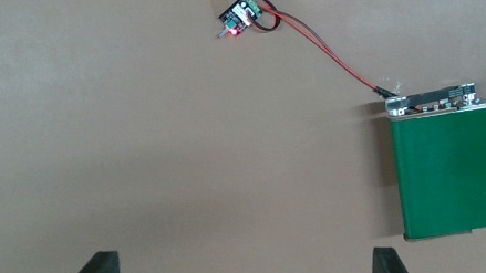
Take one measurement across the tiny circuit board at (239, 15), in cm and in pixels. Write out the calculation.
True size ≈ 6.4 cm
Endpoints: (218, 35), (254, 2)
Size in the image = √((254 - 218)² + (35 - 2)²) = 49 px
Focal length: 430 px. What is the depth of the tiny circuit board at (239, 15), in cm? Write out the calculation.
Depth = focal length · true size / size in the image = 430 · 6.4 / 49 = 56.2 cm
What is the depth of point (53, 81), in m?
0.58
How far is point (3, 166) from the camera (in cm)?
58.6
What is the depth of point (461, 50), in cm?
57.5
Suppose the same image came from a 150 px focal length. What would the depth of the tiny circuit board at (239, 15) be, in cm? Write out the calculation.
Depth = focal length · true size / size in the image = 150 · 6.4 / 49 = 19.6 cm
